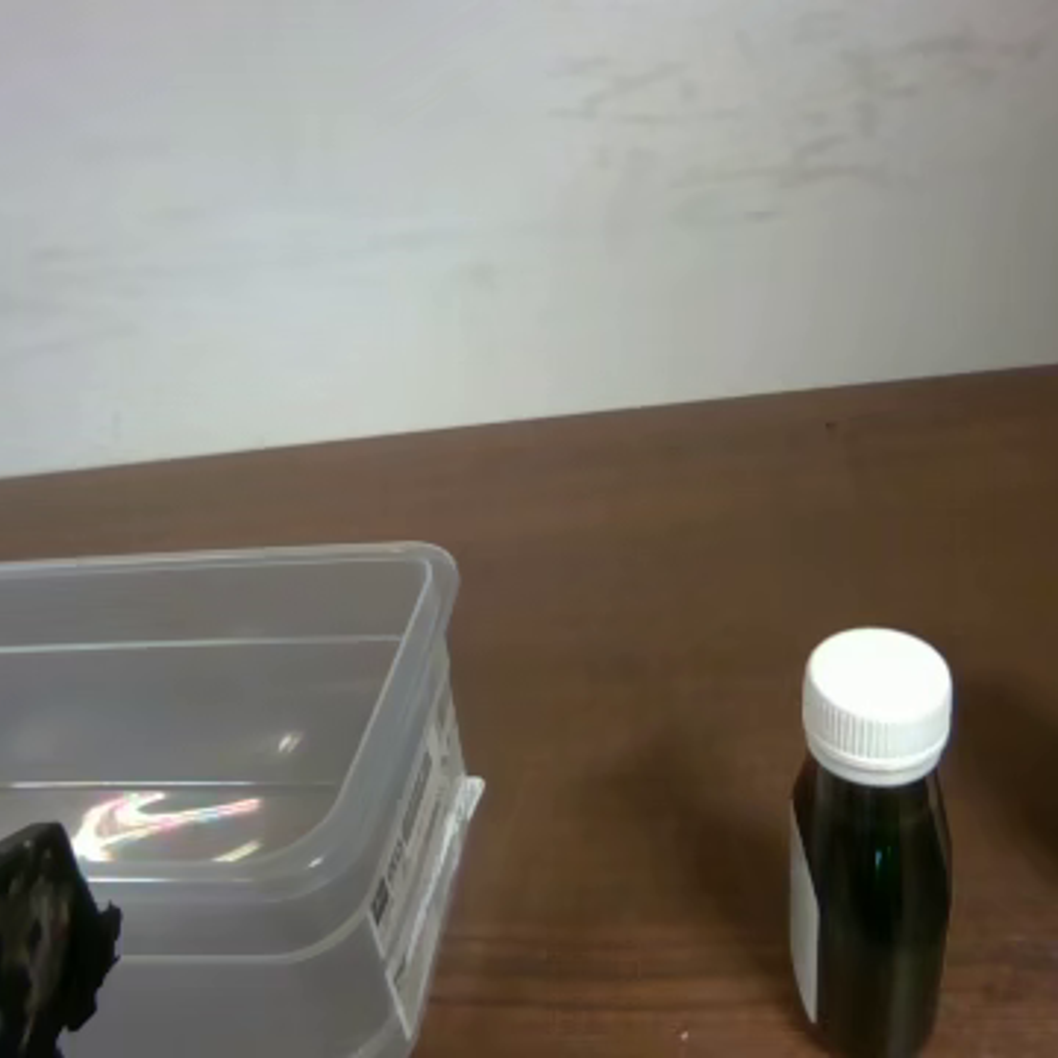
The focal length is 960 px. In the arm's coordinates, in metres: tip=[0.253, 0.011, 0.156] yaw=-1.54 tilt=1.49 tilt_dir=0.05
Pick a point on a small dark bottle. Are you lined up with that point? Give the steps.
Small dark bottle: at (871, 847)
Spot straight below the gripper: below the picture
Gap right in the picture ≈ 0.058 m
Gap up in the picture ≈ 0.078 m
Picture right, in the arm's axes = (cos(yaw), sin(yaw)) = (cos(-1.54), sin(-1.54)) = (0.031, -1.000)
Picture up, in the arm's axes = (-sin(yaw), cos(yaw)) = (1.000, 0.031)
Move = gap right * picture right + gap up * picture up = 0.058 * (0.031, -1.000) + 0.078 * (1.000, 0.031) = (0.080, -0.056) m
Target = tip + move = (0.253, 0.011) + (0.080, -0.056) = (0.333, -0.045) m
Distance to move = sqrt(0.080^2 + (-0.056)^2) = 0.098 m
Lined up (within 0.02 m)? 0.098 >= 0.02, so no
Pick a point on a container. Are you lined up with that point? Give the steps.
Container: at (183, 703)
Spot straight below the gripper: below the picture
Gap right in the picture ≈ -0.150 m
Gap up in the picture ≈ 0.202 m
Picture right, in the arm's axes = (cos(yaw), sin(yaw)) = (cos(-1.54), sin(-1.54)) = (0.031, -1.000)
Picture up, in the arm's axes = (-sin(yaw), cos(yaw)) = (1.000, 0.031)
Move = gap right * picture right + gap up * picture up = -0.150 * (0.031, -1.000) + 0.202 * (1.000, 0.031) = (0.197, 0.156) m
Target = tip + move = (0.253, 0.011) + (0.197, 0.156) = (0.450, 0.167) m
Distance to move = sqrt(0.197^2 + 0.156^2) = 0.251 m
Lined up (within 0.02 m)? 0.251 >= 0.02, so no
